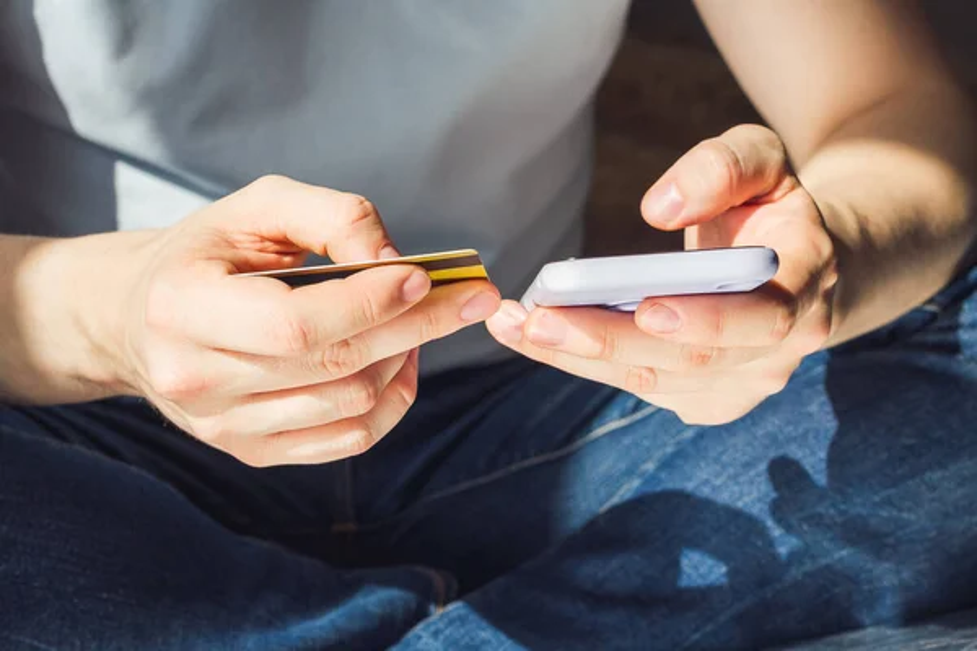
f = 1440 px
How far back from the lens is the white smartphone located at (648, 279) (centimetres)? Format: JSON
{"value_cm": 48.3}

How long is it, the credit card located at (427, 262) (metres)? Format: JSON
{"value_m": 0.084}

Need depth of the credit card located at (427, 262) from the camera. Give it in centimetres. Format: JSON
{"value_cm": 50.1}

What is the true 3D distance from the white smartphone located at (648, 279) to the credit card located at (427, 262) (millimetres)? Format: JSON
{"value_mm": 78}

